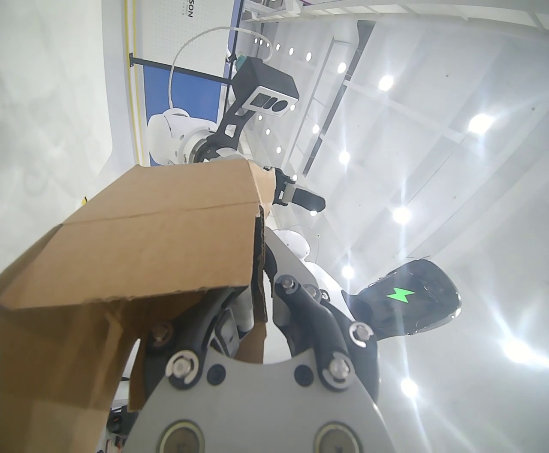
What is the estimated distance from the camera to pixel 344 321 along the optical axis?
0.078 metres

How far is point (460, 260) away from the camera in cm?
342.1

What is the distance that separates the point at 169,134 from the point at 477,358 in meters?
4.701

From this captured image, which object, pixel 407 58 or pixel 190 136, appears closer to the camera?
pixel 190 136

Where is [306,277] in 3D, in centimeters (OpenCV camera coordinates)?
(2.0, 2.1, 9.2)

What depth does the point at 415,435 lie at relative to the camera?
3.083m

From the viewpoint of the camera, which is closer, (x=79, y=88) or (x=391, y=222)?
(x=79, y=88)

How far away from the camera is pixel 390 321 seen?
499mm

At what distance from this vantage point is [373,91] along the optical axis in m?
4.534

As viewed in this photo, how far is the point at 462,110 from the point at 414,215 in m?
2.030

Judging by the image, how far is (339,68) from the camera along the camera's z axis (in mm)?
5061

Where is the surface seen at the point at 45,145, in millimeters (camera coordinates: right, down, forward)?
(-339, -133, 294)

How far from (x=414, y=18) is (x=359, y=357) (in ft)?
20.784

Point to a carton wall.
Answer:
(151, 241)

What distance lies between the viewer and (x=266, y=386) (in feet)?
0.175

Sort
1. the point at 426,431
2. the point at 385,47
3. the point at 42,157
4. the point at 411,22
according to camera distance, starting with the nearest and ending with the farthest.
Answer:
the point at 42,157 → the point at 426,431 → the point at 411,22 → the point at 385,47

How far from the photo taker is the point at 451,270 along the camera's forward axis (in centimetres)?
351.2

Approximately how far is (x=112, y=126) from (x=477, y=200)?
17.696ft
